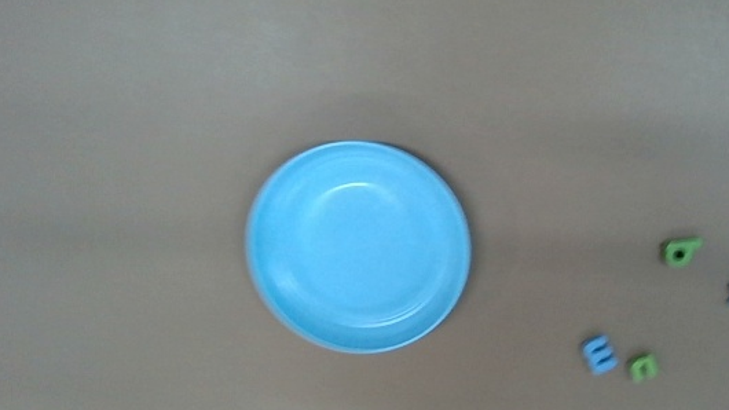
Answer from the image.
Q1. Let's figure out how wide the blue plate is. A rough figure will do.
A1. My estimate is 20 cm.

